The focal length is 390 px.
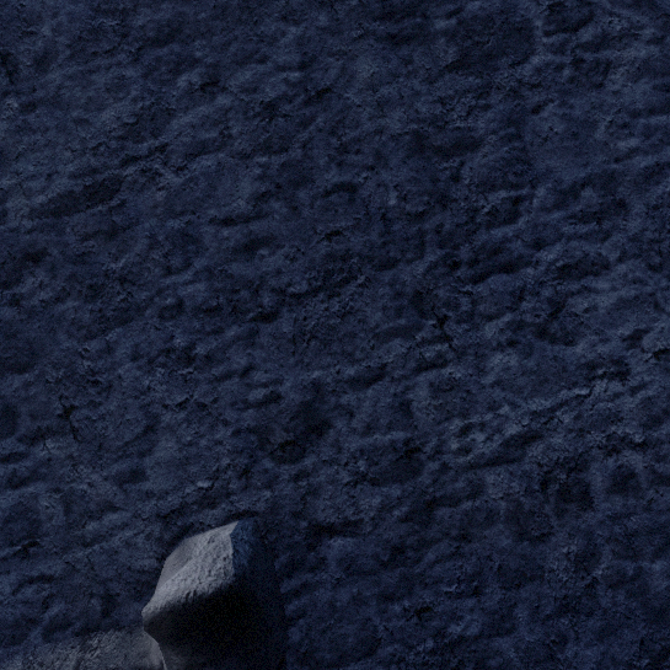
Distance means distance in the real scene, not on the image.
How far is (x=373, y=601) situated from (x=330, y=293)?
1504 mm

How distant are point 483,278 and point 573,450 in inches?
37.4

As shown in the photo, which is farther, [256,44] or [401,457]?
[256,44]

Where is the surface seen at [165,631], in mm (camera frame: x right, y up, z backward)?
(-635, -1114, -1554)

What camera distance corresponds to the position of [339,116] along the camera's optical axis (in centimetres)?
202

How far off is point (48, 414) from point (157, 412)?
0.54m

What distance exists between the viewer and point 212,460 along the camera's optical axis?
1.97 meters

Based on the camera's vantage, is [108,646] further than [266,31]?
No

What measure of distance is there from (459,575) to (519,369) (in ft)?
3.40

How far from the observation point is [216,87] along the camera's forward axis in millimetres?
2068

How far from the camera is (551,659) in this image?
6.11 ft

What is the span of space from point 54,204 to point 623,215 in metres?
2.92

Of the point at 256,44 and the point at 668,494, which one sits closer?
the point at 668,494

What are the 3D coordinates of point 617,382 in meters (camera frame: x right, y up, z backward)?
(1.40, -0.23, -1.88)

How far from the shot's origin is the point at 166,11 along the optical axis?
6.91ft

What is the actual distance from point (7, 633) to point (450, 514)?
86.0 inches

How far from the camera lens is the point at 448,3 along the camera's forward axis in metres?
2.02

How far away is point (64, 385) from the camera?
2.03m

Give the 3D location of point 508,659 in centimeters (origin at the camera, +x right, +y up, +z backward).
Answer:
(82, -153, -187)

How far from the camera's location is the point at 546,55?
198 centimetres

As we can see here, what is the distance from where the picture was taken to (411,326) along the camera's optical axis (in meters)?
1.95
